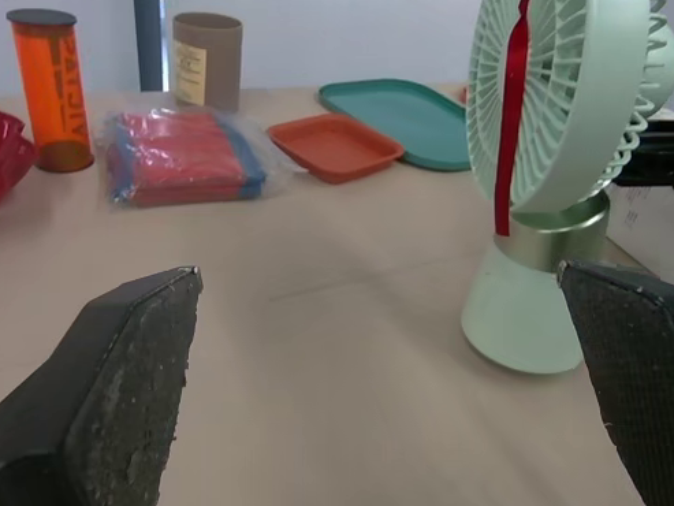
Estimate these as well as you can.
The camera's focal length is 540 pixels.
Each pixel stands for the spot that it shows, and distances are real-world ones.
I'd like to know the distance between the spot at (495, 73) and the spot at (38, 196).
0.379 m
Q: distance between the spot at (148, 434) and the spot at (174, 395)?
0.013 m
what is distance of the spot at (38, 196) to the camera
0.455 m
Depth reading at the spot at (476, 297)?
0.343 m
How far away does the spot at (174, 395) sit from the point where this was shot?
0.089 m
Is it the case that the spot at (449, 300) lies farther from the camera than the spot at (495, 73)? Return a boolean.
true
